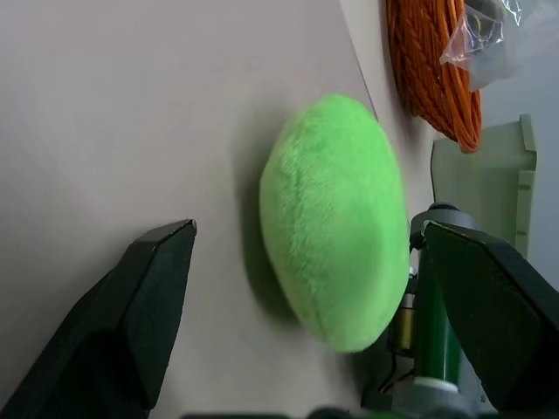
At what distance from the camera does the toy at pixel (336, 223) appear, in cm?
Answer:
It's 11.2 cm away.
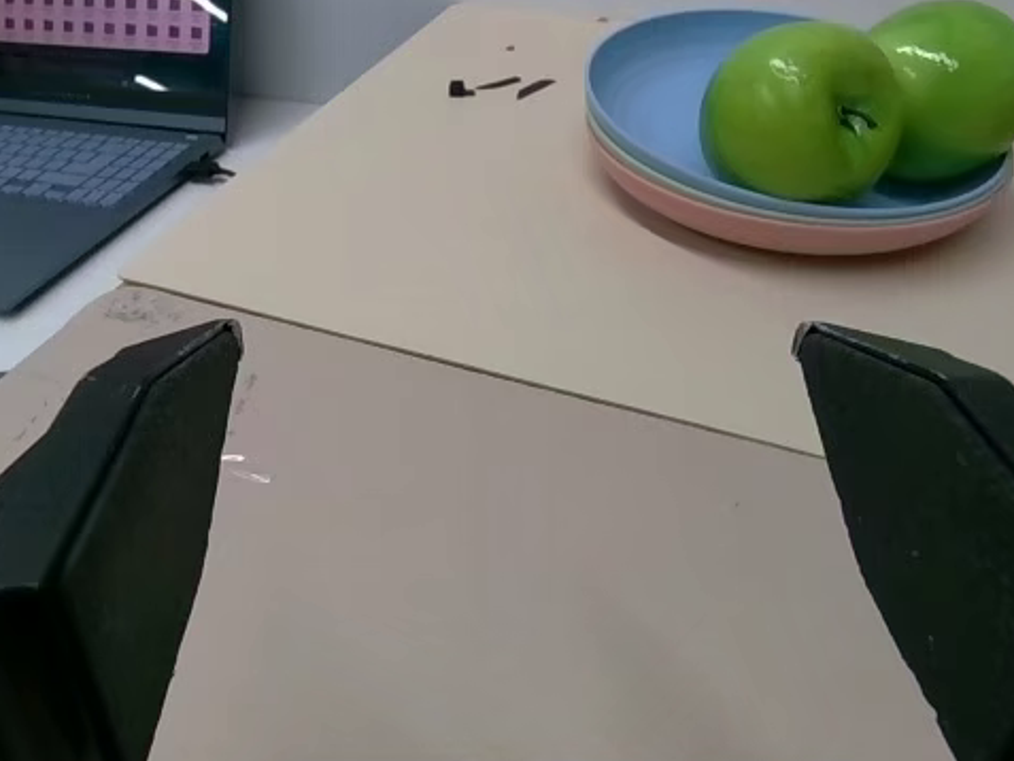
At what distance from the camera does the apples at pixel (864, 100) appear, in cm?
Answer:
It's 31.4 cm away.
